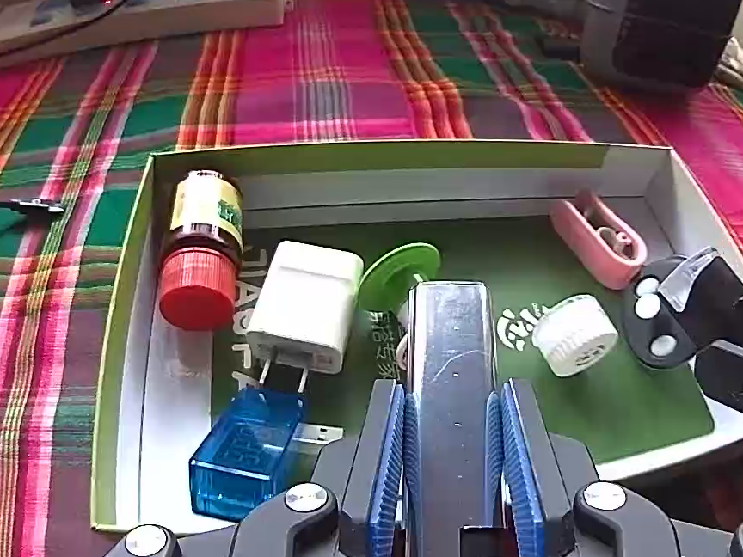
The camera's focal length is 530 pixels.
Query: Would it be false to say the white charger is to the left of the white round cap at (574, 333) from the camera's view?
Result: no
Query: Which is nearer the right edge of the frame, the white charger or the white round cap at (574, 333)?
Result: the white round cap
